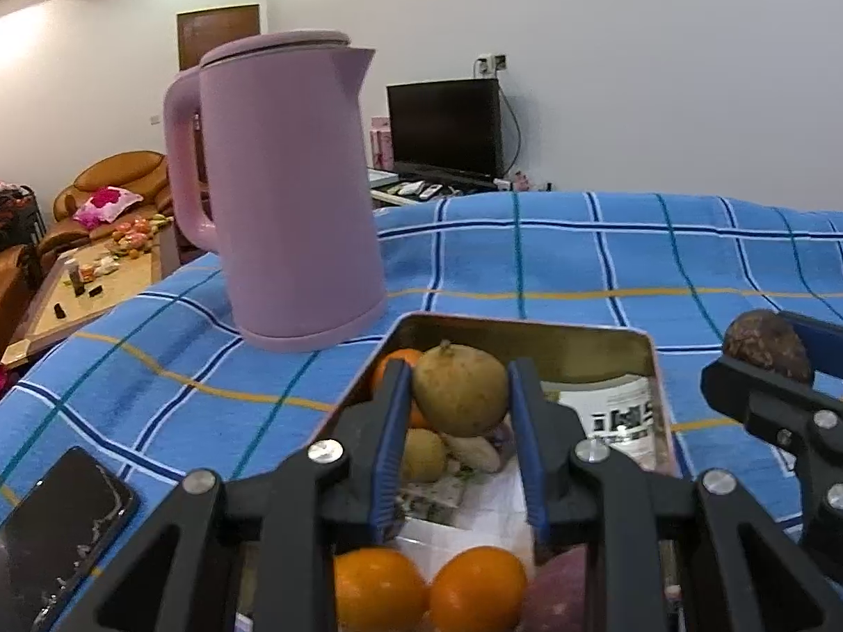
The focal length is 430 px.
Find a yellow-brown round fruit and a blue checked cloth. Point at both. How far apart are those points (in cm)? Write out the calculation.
Yellow-brown round fruit: at (462, 392), depth ~ 11.0 cm
Blue checked cloth: at (160, 389), depth ~ 23.7 cm
Gap in the image plane ~ 22.0 cm
Depth gap = 23.7 - 11.0 = 12.7 cm
Straight-line distance = sqrt(gap in the image plane**2 + depth gap**2) = sqrt(22.0**2 + 12.7**2) = 25.4 cm
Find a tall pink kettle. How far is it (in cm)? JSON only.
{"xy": [291, 226], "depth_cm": 27.8}
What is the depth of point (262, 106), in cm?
24.4
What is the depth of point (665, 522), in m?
0.063
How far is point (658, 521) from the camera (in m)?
0.064
